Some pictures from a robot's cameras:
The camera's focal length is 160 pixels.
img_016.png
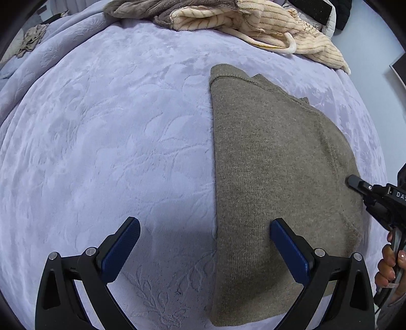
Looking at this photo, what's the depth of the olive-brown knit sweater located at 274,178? Approx. 12.8 cm
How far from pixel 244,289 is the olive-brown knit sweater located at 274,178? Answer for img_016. Approx. 10.1 cm
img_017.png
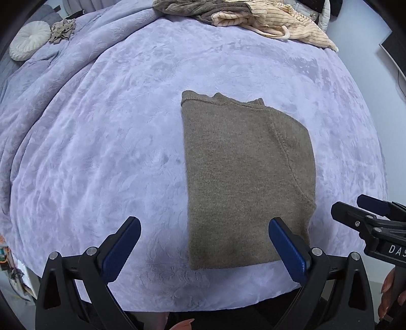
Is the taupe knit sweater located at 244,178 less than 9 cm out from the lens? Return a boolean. False
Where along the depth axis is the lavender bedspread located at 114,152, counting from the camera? Approx. 25.4 cm
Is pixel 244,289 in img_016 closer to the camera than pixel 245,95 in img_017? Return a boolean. True
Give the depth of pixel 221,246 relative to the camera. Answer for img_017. Approx. 19.3 cm
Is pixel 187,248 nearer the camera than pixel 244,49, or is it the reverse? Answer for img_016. Pixel 187,248
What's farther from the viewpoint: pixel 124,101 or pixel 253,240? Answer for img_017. Pixel 124,101
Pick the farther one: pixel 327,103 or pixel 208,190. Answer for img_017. Pixel 327,103
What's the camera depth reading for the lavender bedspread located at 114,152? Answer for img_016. Approx. 14.7 cm
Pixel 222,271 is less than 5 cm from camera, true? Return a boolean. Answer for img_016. False
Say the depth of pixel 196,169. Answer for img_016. Approx. 15.4 cm
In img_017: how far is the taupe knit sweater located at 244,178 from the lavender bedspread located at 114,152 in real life Approx. 22.8 cm
